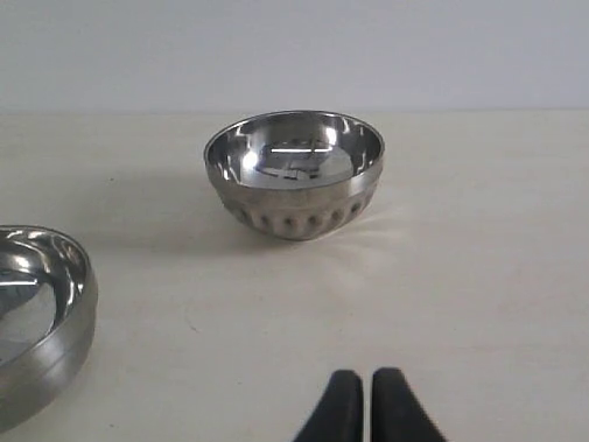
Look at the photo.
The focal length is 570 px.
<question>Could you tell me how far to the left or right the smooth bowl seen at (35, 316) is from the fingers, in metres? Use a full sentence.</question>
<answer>To line the gripper up with the smooth bowl seen at (35, 316), it needs to move 0.209 m to the left.</answer>
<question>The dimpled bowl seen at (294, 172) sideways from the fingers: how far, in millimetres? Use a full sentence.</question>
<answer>In the left-right direction, the dimpled bowl seen at (294, 172) is displaced from the claw by 58 mm to the left.</answer>
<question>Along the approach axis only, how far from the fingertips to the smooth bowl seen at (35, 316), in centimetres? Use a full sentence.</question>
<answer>The along-axis distance from the fingertips to the smooth bowl seen at (35, 316) works out to 23.2 cm.</answer>
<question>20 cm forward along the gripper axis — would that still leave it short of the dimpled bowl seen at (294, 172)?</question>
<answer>yep</answer>
